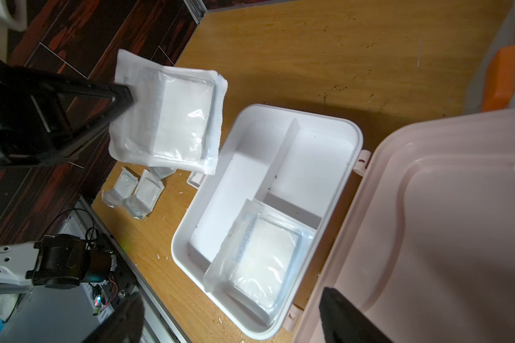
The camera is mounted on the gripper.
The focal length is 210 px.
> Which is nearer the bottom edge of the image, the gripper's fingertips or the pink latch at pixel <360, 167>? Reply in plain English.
The gripper's fingertips are nearer the bottom of the image than the pink latch at pixel <360, 167>.
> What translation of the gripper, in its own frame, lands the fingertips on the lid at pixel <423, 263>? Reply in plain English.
In gripper coordinates, the offset from the fingertips to the lid at pixel <423, 263> is 13.5 centimetres right, 2.4 centimetres down and 4.4 centimetres forward.
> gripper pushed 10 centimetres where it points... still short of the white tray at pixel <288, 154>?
yes
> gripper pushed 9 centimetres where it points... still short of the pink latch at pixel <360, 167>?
yes
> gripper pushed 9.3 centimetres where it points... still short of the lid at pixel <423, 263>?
no
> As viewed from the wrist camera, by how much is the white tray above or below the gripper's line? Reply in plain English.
In the gripper's frame, the white tray sits relative to its pointing line, up or down, at 0.5 centimetres up.
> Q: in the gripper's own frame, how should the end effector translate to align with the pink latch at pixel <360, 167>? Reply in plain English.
Pointing the fingers straight at the pink latch at pixel <360, 167> calls for a shift of 11.8 centimetres right and 1.5 centimetres up.
